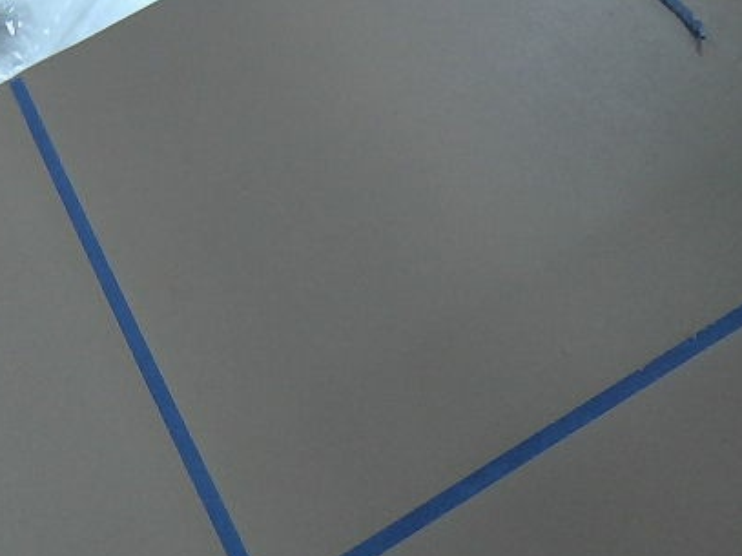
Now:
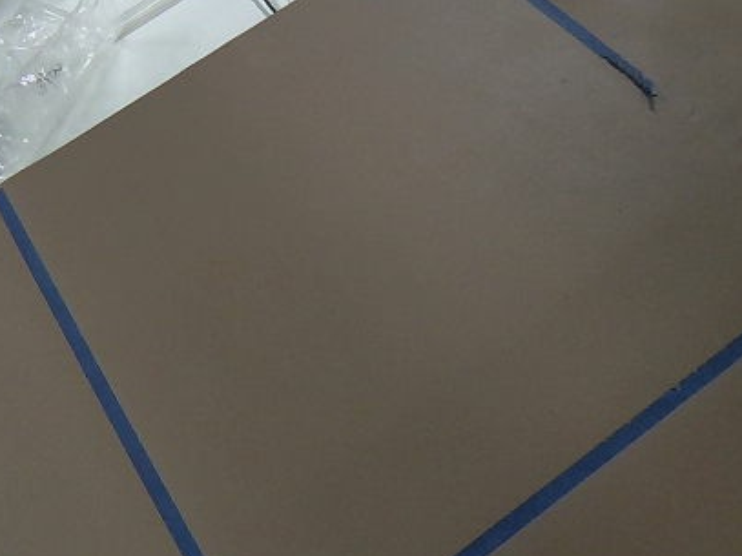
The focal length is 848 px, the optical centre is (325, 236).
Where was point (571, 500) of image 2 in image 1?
[575, 440]
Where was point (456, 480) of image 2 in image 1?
[461, 410]
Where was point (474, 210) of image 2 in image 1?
[505, 141]
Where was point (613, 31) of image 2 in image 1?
out of view
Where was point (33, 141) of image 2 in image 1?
[54, 32]
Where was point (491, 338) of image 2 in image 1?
[509, 272]
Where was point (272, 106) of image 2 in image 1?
[304, 16]
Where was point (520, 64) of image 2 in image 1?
out of view
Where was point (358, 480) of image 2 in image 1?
[363, 402]
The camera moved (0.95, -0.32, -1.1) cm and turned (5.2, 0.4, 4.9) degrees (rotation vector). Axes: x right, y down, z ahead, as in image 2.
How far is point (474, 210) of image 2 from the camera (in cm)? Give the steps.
Same point in image 1: (505, 141)
Lens distortion: small
Corrected for the turn = (505, 141) rotated by (-5.2, -0.4, -4.9) degrees = (492, 204)
Disparity in x = 492 - 474 = 18 px
Pixels from centre = 492 - 325 = 167 px
Depth = (focal length * move right - pixels from centre * move ahead) / disparity = (848 * 0.95 - 167 * (-1.1)) / 18 = (805.6 - (-183.7)) / 18 = 989.3 / 18 = 55.0 cm
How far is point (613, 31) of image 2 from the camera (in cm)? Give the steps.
Same point in image 1: out of view, so can't triangulate
Depth ~ 59.3 cm
